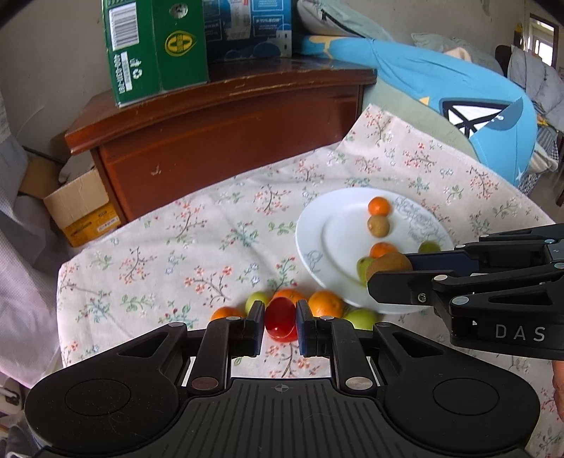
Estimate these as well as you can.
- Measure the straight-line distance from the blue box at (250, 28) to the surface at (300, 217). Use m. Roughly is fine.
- It's about 0.44 m.
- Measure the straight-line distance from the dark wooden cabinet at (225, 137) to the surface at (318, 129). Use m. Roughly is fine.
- It's about 0.17 m.
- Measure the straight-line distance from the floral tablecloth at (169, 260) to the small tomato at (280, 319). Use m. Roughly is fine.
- It's about 0.20 m.
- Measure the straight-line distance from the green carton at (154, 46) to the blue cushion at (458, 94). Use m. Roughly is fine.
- It's about 0.40 m.
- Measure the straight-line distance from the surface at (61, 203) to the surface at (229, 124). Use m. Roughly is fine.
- It's about 0.33 m.
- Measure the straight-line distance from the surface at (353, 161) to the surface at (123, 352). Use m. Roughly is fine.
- It's about 0.44 m.
